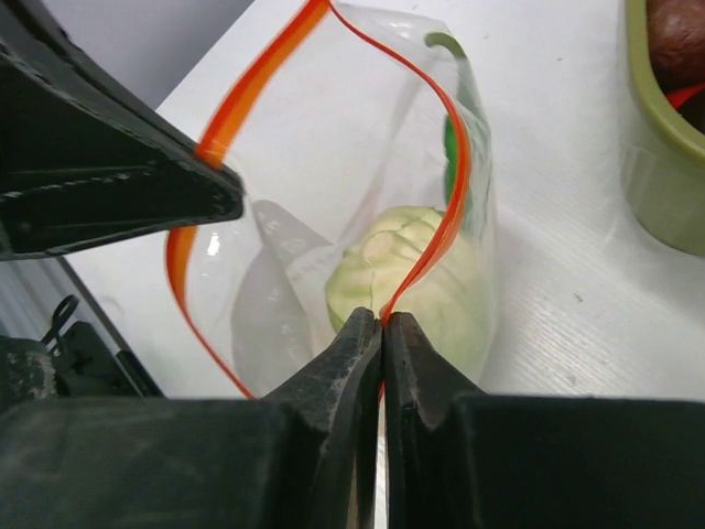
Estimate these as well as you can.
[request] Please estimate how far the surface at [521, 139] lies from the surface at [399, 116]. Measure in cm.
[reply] 12.0 cm.
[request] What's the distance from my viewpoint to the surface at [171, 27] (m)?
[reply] 0.576 m.
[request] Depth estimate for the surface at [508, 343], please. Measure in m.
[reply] 0.359 m.
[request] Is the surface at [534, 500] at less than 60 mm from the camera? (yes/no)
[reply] Yes.
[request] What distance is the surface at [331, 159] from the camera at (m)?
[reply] 0.473 m.
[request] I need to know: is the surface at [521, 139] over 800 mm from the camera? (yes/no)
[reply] No.
